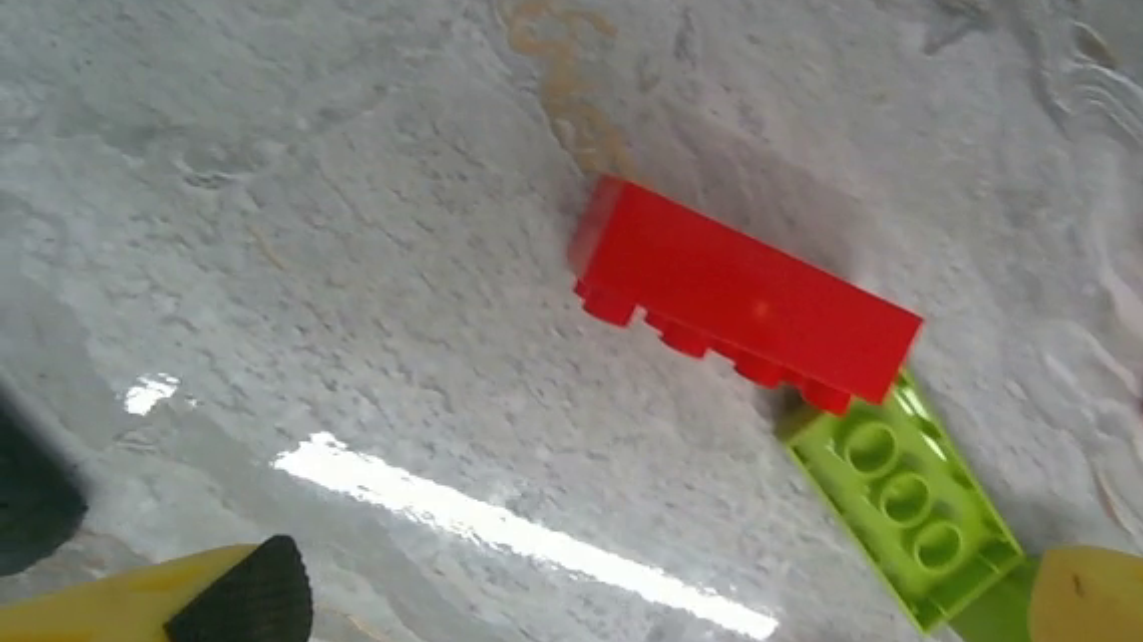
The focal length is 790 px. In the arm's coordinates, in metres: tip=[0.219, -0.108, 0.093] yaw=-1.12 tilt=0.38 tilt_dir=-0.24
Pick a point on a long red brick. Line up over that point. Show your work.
Long red brick: pixel (742, 303)
Where the gripper would land: (570, 399)
Error right in the picture ≈ 0.028 m
Error up in the picture ≈ 0.025 m
Picture right, in the arm's axes = (cos(yaw), sin(yaw)) = (cos(-1.12), sin(-1.12)) = (0.436, -0.900)
Picture up, in the arm's axes = (-sin(yaw), cos(yaw)) = (0.900, 0.436)
Move = error right × picture right + error up × picture up = 0.028 × (0.436, -0.900) + 0.025 × (0.900, 0.436) = (0.035, -0.014) m
New position = tip + move = (0.219, -0.108) + (0.035, -0.014) = (0.254, -0.122) m
Length of the move = √(0.035² + (-0.014)²) = 0.038 m
Lined up before the move (within 0.02 m)? 0.038 ≥ 0.02, so no
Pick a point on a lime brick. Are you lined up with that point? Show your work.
Lime brick: pixel (913, 504)
Where the gripper would land: (570, 399)
Error right in the picture ≈ 0.079 m
Error up in the picture ≈ -0.028 m
Picture right, in the arm's axes = (cos(yaw), sin(yaw)) = (cos(-1.12), sin(-1.12)) = (0.436, -0.900)
Picture up, in the arm's axes = (-sin(yaw), cos(yaw)) = (0.900, 0.436)
Move = error right × picture right + error up × picture up = 0.079 × (0.436, -0.900) + (-0.028) × (0.900, 0.436) = (0.009, -0.083) m
New position = tip + move = (0.219, -0.108) + (0.009, -0.083) = (0.228, -0.191) m
Length of the move = √(0.009² + (-0.083)²) = 0.083 m
Lined up (within 0.02 m)? 0.083 ≥ 0.02, so no
